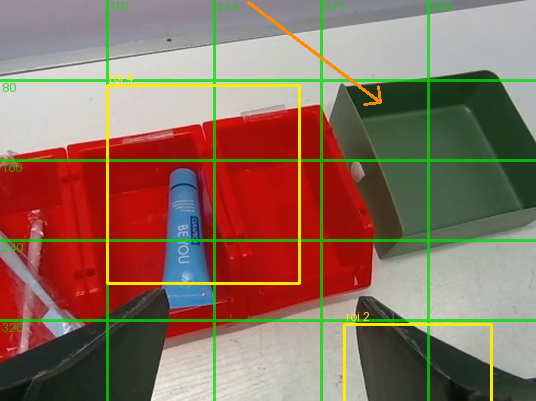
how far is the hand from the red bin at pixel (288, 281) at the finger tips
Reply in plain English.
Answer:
The fingertips are 0.23m from the red bin at pixel (288, 281).
